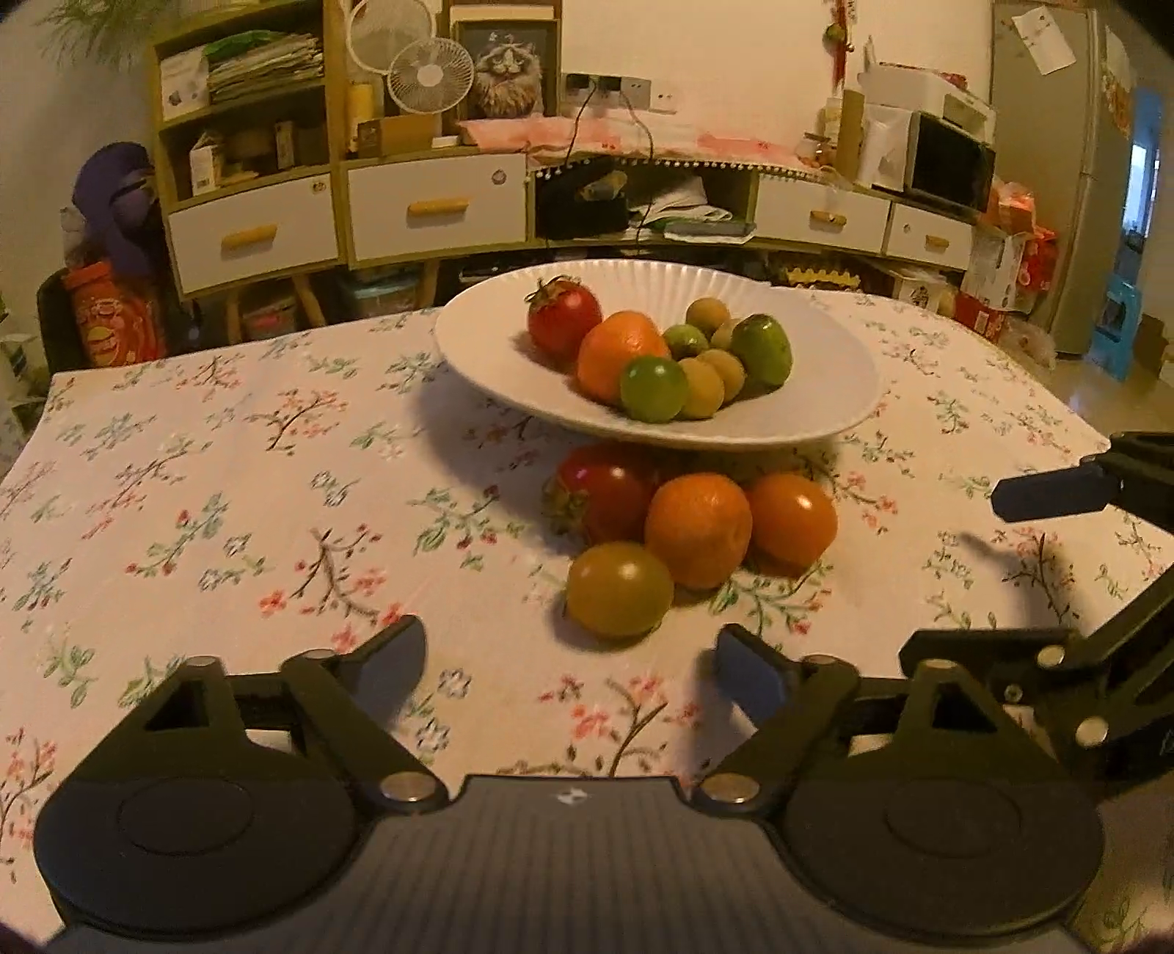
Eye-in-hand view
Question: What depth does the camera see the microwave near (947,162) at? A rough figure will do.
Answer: Looks like 107 centimeters.

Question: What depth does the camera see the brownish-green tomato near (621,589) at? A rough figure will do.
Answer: Looks like 15 centimeters.

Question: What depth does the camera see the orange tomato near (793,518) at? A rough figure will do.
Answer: Looks like 17 centimeters.

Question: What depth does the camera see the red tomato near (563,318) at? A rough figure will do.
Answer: Looks like 24 centimeters.

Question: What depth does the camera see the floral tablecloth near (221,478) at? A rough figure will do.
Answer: Looks like 21 centimeters.

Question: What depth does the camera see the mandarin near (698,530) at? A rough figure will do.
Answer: Looks like 16 centimeters.

